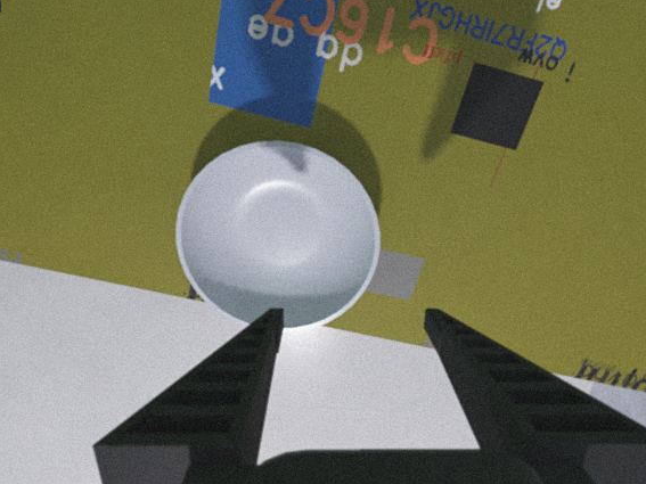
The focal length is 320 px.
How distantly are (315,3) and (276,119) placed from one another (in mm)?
66

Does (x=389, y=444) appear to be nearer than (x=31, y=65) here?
No

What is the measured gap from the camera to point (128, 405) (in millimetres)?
274

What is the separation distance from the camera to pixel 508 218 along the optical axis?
0.220 meters

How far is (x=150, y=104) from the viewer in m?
0.195

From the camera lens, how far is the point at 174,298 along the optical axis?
24.1 cm

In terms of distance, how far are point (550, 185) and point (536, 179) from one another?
0.037 feet

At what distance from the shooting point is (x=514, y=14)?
0.179 m

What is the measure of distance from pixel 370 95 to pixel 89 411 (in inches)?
13.05

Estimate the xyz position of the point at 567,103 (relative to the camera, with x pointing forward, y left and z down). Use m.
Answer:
(0.195, -0.152, -0.087)

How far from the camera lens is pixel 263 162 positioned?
193 mm

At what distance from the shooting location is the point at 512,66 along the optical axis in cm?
18.8

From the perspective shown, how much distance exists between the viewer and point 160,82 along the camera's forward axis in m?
0.191

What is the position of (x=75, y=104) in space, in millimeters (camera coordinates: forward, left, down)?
(195, 151, -84)

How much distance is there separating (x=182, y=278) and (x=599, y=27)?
30.7 cm
